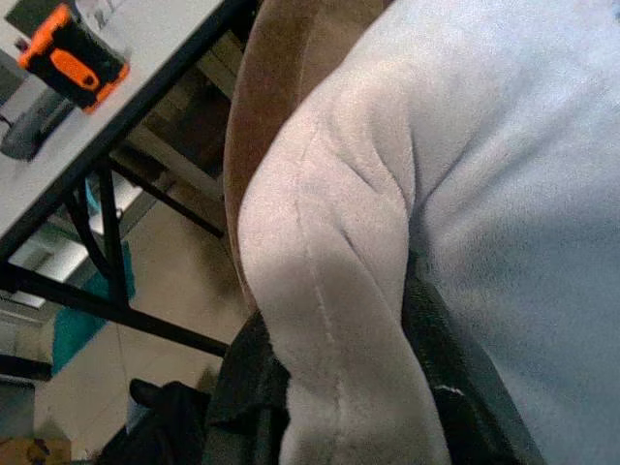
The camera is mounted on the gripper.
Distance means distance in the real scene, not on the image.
the point at <602, 168> → the point at <381, 206> length: 6 cm
more remote of the point at <396, 322> and the point at <602, 168>: The point at <602, 168>
the point at <493, 306> z-depth: 9 cm
foreground pick, the point at <142, 71> vs the point at <415, 296>: The point at <415, 296>
